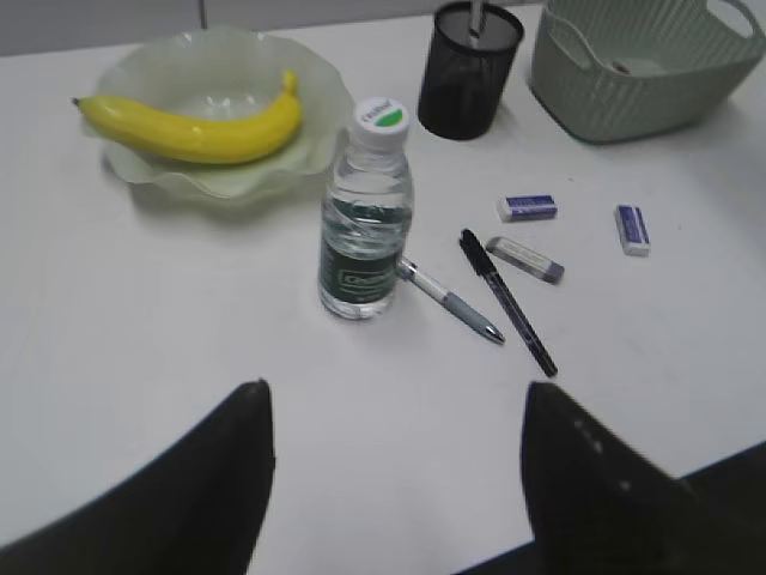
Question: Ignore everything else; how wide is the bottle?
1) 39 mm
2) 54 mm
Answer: 2)

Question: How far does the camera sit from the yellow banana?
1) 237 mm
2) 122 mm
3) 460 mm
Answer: 3)

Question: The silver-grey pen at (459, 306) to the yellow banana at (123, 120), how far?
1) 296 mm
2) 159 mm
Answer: 1)

